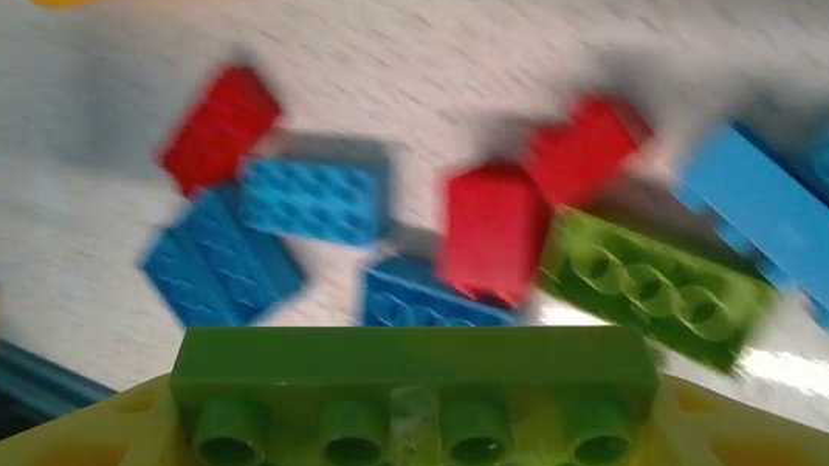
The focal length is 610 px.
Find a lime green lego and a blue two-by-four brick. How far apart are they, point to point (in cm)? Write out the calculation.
Lime green lego: at (360, 421), depth ≈ 7.7 cm
Blue two-by-four brick: at (766, 209), depth ≈ 15.8 cm
Offset in the image plane ≈ 10.3 cm
Depth offset = 15.8 - 7.7 = 8.1 cm
Total distance = sqrt(offset in the image plane^2 + depth offset^2) = sqrt(10.3^2 + 8.1^2) = 13.1 cm
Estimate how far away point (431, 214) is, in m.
0.24
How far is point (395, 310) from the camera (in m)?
0.23
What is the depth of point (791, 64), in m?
0.17
